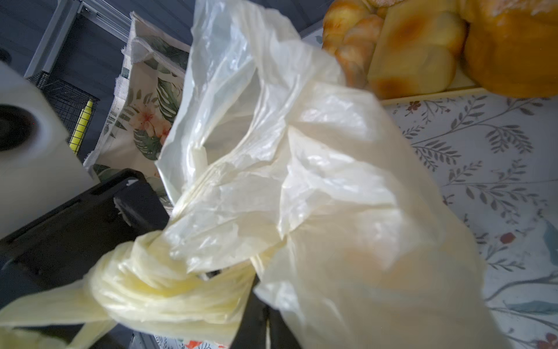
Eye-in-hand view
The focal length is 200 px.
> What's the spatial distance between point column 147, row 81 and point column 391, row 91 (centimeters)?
Approximately 29.4 cm.
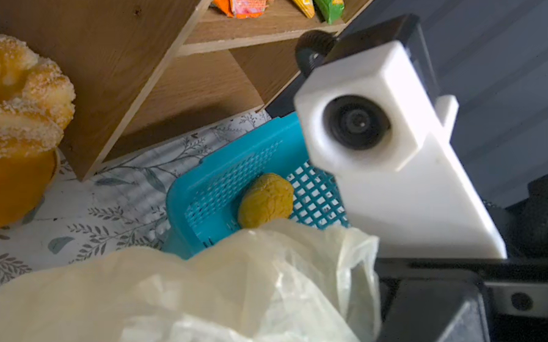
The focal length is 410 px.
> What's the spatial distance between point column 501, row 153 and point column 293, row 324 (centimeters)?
Approximately 56.9 cm.
